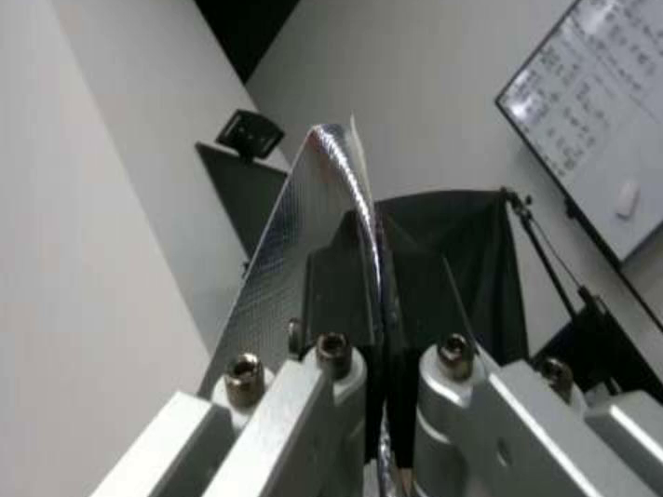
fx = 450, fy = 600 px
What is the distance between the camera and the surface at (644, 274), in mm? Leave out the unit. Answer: 2404
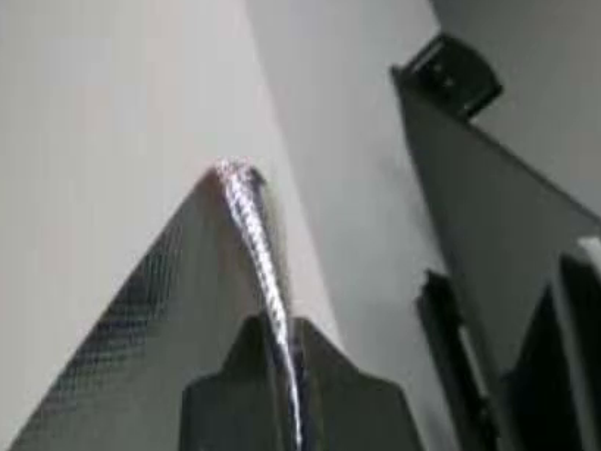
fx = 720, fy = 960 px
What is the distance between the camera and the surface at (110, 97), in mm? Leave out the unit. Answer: 1554
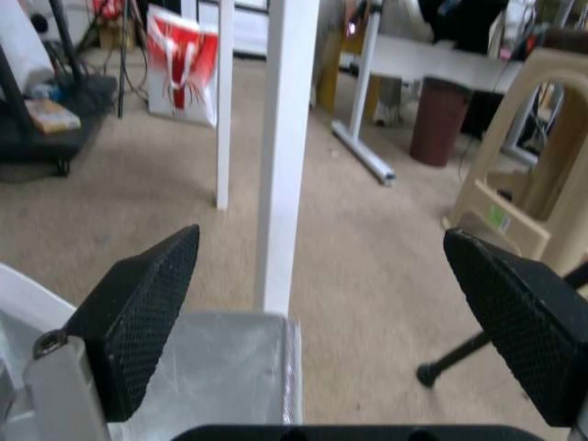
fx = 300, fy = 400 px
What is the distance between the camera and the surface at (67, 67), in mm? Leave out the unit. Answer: 1303
